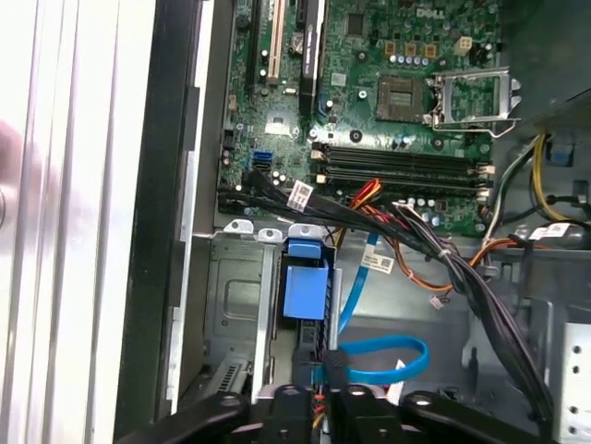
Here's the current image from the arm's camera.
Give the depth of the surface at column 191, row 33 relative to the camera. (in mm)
175
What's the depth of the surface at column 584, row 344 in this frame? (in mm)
182
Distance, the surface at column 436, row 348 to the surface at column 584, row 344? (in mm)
168
